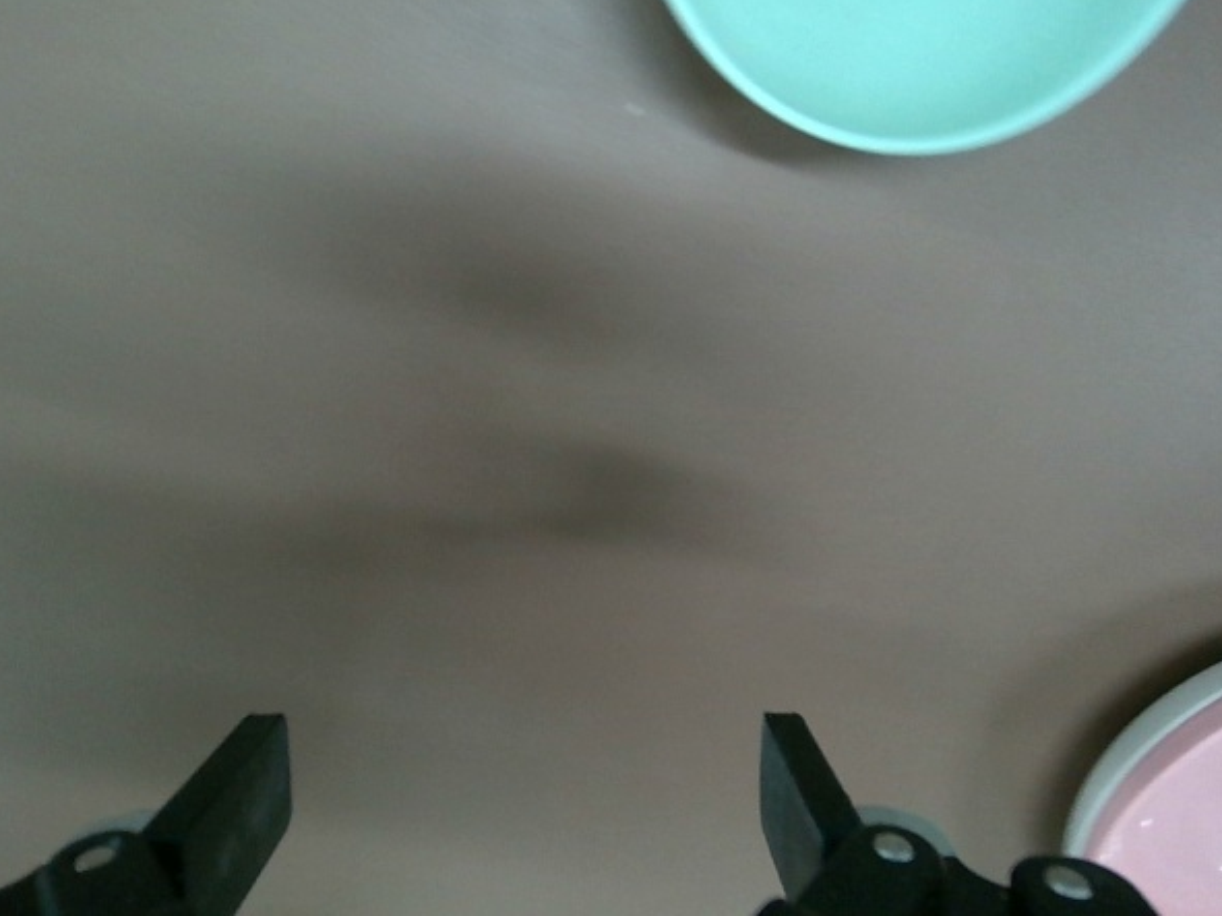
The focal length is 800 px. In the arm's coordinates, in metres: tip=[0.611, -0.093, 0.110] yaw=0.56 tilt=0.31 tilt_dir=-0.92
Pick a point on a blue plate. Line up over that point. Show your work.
Blue plate: at (894, 38)
Going straight down, the gripper lands at: (535, 478)
Gap right in the picture ≈ 0.104 m
Gap up in the picture ≈ 0.134 m
Picture right, in the arm's axes = (cos(yaw), sin(yaw)) = (cos(0.56), sin(0.56)) = (0.847, 0.531)
Picture up, in the arm's axes = (-sin(yaw), cos(yaw)) = (-0.531, 0.847)
Move = gap right · picture right + gap up · picture up = 0.104 · (0.847, 0.531) + 0.134 · (-0.531, 0.847) = (0.017, 0.169) m
New position = tip + move = (0.611, -0.093) + (0.017, 0.169) = (0.628, 0.076) m
Distance to move = √(0.017² + 0.169²) = 0.170 m
Lined up before the move (within 0.02 m)? 0.170 ≥ 0.02, so no
